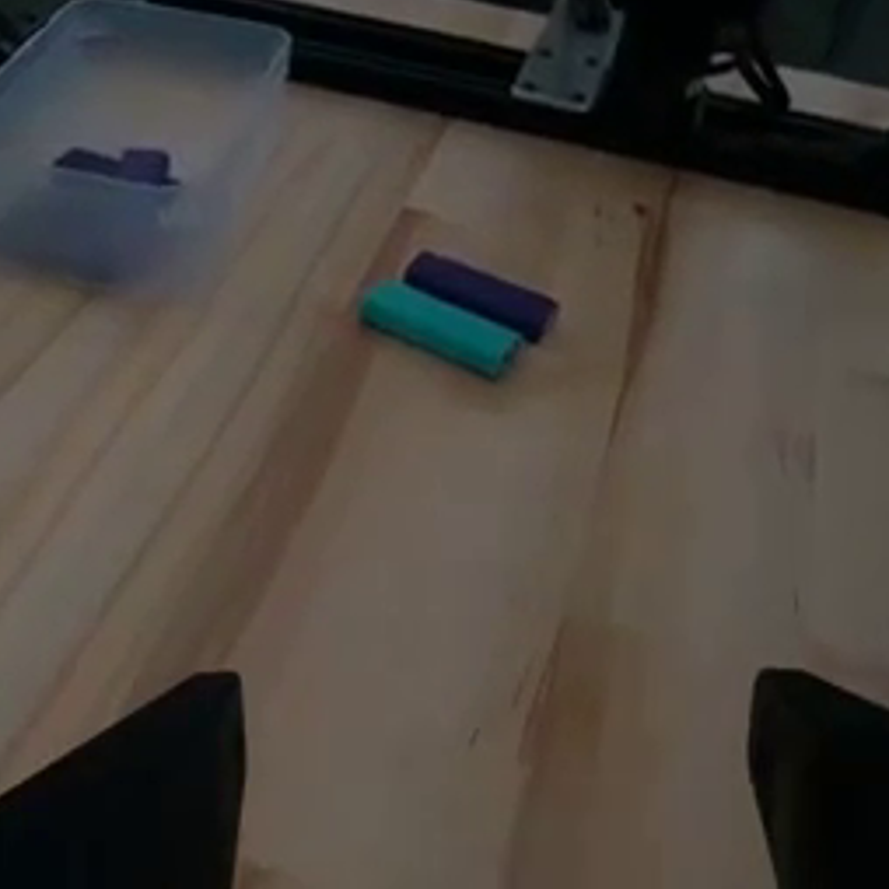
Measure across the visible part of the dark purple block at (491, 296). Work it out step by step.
Physical size ≈ 7.6 cm
Endpoints: (413, 259), (549, 324)
Apparent size = √((549 - 413)² + (324 - 259)²) = 151 px
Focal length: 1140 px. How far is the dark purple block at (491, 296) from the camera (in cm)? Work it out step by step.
Depth = focal length × physical size / apparent size = 1140 × 7.6 / 151 = 57.4 cm
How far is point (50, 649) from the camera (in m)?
0.40
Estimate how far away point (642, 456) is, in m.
0.50
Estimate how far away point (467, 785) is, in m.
0.38
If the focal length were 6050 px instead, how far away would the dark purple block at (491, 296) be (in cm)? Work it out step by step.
Depth = focal length × physical size / apparent size = 6050 × 7.6 / 151 = 304.5 cm
